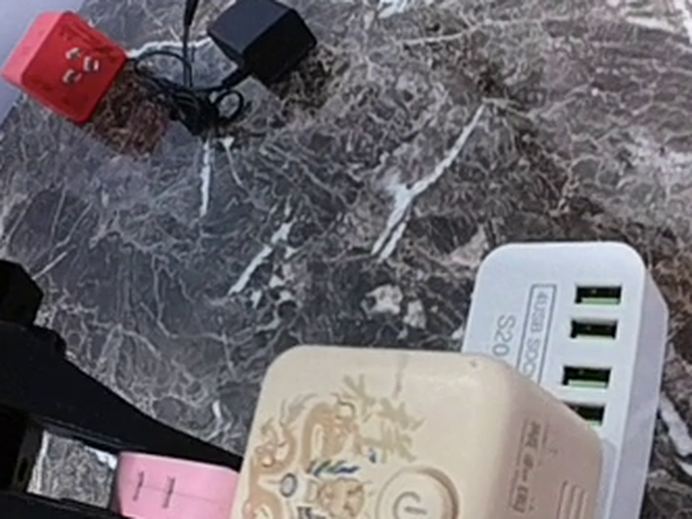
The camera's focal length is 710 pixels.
What's the camera's distance to pixel x=417, y=82? Use m. Just the number.
Answer:
0.292
Assess if pixel x=434, y=1 is at a larger distance from the camera than pixel x=513, y=101. Reply YES or NO.
Answer:
YES
How far is it from pixel x=549, y=48 over to pixel x=119, y=211? Use m. Just the number.
Answer:
0.247
nearer the camera? pixel x=649, y=146 or pixel x=119, y=211
Answer:
pixel x=649, y=146
How far is pixel x=319, y=480 from me, looking through this camera? Use m. Just the number.
Answer:
0.123
How far is pixel x=549, y=48 from me, looking through this camera? Use m. Just the number.
Answer:
0.260
